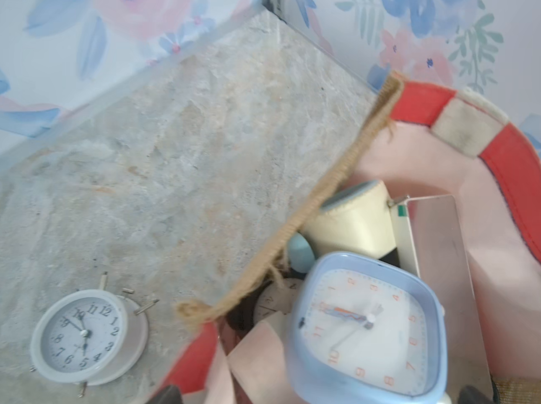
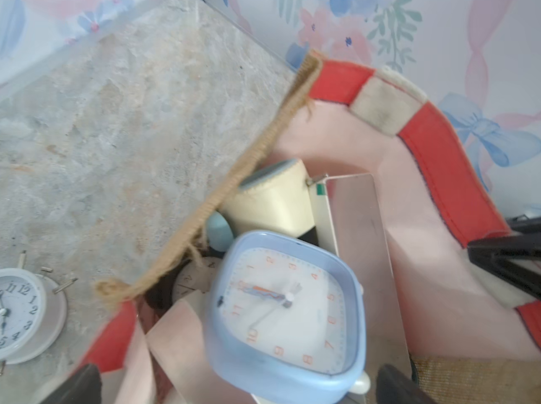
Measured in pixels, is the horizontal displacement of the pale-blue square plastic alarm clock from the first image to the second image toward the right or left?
left

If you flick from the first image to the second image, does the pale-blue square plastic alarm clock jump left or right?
left

